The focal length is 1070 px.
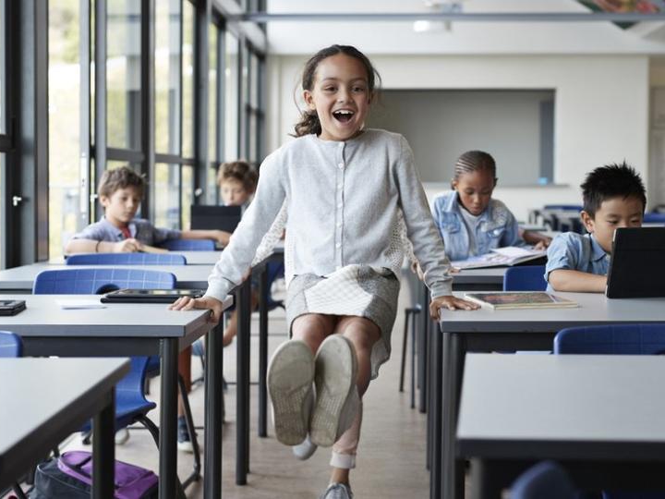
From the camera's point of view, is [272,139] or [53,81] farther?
[272,139]

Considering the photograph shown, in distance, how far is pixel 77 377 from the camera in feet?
5.12

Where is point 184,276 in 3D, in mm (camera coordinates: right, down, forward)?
(-451, 83, 3282)

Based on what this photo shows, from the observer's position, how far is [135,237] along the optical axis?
4611 millimetres

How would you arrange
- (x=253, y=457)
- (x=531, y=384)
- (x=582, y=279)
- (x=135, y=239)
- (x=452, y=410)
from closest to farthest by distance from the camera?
(x=531, y=384) → (x=452, y=410) → (x=582, y=279) → (x=253, y=457) → (x=135, y=239)

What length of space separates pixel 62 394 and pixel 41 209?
3.05 m

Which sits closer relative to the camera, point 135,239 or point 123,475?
point 123,475

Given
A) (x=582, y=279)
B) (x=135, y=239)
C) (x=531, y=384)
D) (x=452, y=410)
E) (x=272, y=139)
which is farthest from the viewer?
(x=272, y=139)

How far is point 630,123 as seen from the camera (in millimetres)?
12811

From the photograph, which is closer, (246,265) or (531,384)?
(531,384)

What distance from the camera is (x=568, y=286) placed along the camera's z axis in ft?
9.46

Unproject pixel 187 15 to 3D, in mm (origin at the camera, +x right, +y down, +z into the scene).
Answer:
(-1060, -1708, 7859)

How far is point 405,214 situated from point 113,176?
1935mm

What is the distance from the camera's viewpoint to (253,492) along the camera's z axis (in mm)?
3343

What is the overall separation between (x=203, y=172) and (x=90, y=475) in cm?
592

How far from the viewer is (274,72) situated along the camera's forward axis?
1306cm

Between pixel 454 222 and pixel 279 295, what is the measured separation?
4.59 meters

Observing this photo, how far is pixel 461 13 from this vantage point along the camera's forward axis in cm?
982

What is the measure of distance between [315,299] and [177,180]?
204 inches

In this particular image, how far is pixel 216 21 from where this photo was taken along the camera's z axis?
906 cm

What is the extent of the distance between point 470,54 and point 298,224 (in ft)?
34.3

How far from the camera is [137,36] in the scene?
6.10 m

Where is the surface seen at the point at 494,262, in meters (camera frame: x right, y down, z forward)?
(0.55, 0.05, 3.64)
